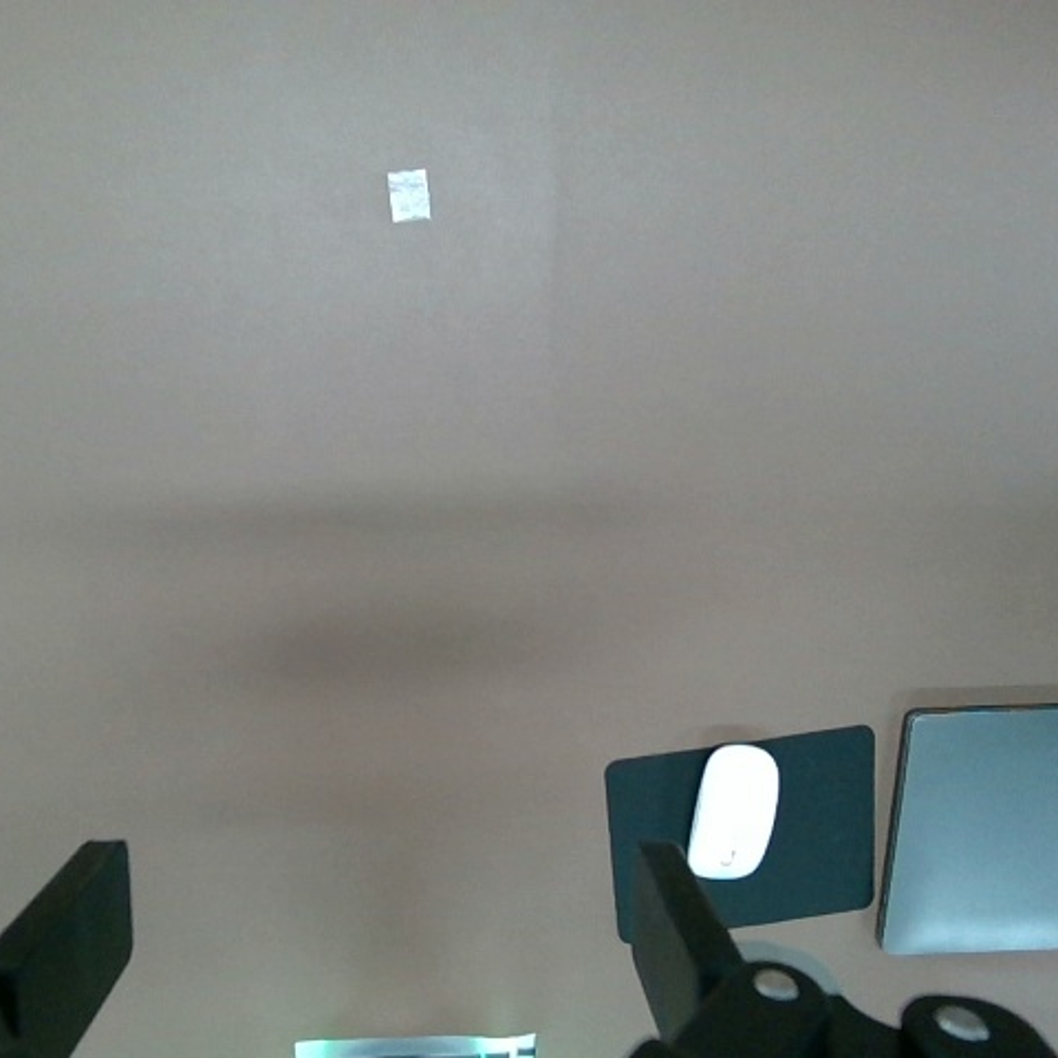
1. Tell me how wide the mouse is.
0.059 meters
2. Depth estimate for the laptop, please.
0.661 meters
